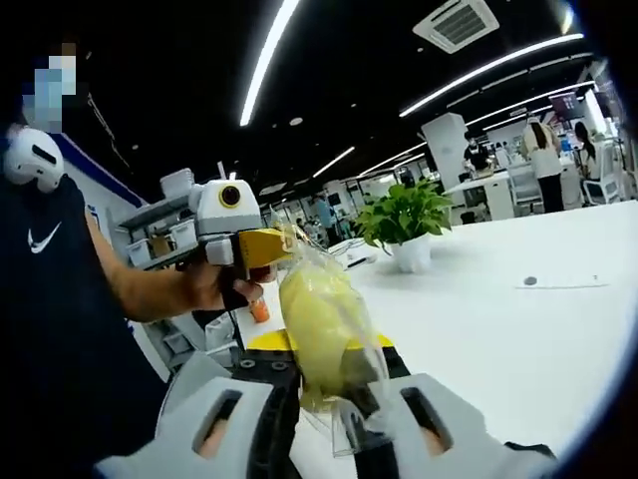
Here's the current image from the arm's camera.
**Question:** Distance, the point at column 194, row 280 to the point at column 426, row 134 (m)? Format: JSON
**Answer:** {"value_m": 5.902}

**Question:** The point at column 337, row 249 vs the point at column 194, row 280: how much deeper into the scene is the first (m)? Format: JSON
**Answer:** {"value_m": 1.471}

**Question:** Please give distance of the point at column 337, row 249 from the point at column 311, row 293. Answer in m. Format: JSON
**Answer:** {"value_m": 1.612}

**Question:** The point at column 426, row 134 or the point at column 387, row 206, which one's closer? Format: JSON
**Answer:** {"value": "point at column 387, row 206"}

